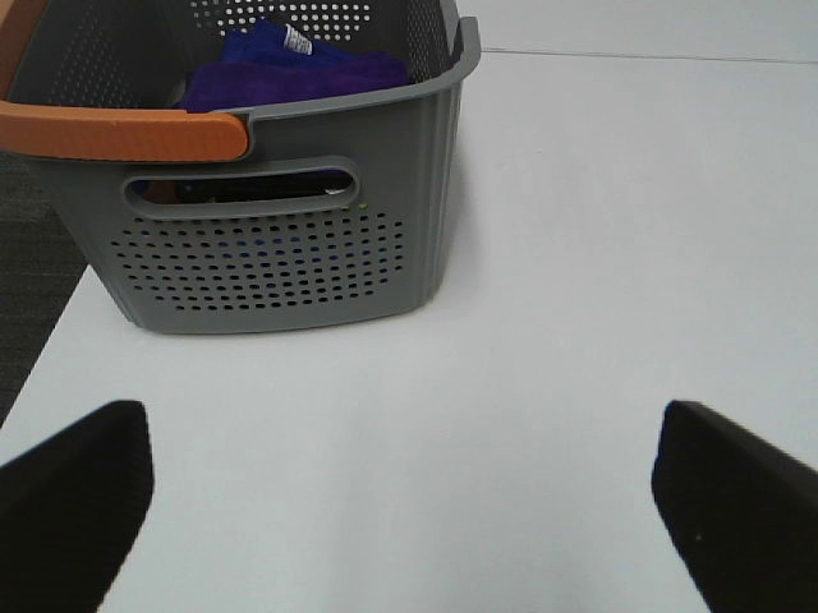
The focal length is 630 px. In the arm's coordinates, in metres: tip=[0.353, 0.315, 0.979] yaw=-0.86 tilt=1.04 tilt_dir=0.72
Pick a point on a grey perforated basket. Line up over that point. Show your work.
Grey perforated basket: at (281, 256)
Where the gripper would land: below the picture
Gap right in the picture ≈ -0.073 m
Gap up in the picture ≈ 0.195 m
Picture right, in the arm's axes = (cos(yaw), sin(yaw)) = (cos(-0.86), sin(-0.86)) = (0.652, -0.758)
Picture up, in the arm's axes = (-sin(yaw), cos(yaw)) = (0.758, 0.652)
Move = gap right × picture right + gap up × picture up = -0.073 × (0.652, -0.758) + 0.195 × (0.758, 0.652) = (0.100, 0.182) m
Target = tip + move = (0.353, 0.315) + (0.100, 0.182) = (0.453, 0.497) m
Distance to move = √(0.100² + 0.182²) = 0.208 m
Lined up before moving (within 0.02 m)? 0.208 ≥ 0.02, so no
